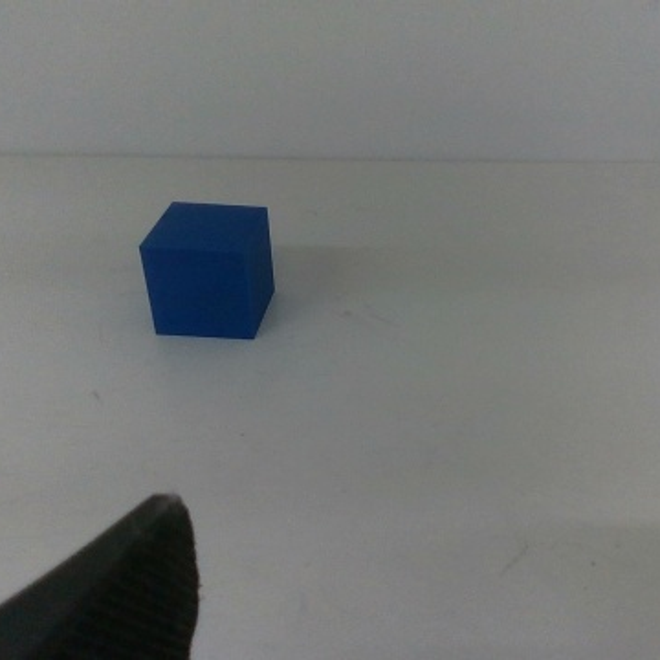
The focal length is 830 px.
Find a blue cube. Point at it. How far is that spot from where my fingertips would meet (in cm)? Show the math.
Where the fingertips would meet: pixel (451, 549), depth ≈ 11.9 cm
Blue cube: pixel (208, 241), depth ≈ 40.4 cm
Forward = object depth - fingertip depth = 40.4 - 11.9 = 28.5 cm
Right of the fingertips ≈ -10.3 cm
Down from the fingertips ≈ -7.4 cm
Distance = √(forward² + right² + down²) = √(28.5² + (-10.3)² + (-7.4)²) = 31.2 cm
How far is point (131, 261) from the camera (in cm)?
49.7
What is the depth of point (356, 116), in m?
0.62
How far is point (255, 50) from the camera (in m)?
0.60
